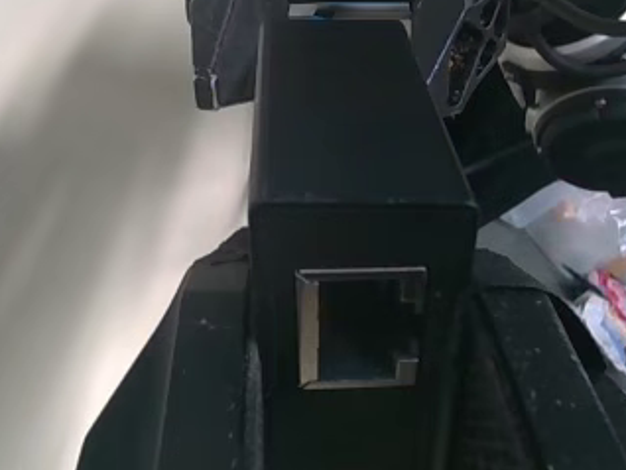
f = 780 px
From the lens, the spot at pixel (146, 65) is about 35 centimeters away.
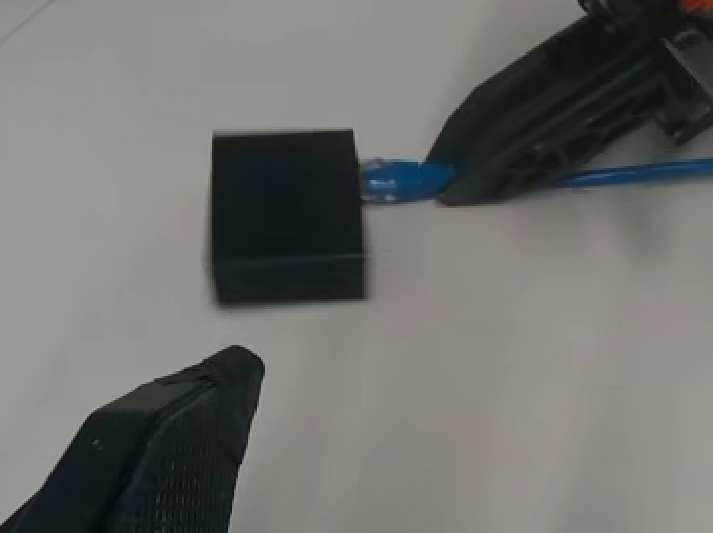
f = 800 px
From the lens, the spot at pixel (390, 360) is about 22 centimeters away.
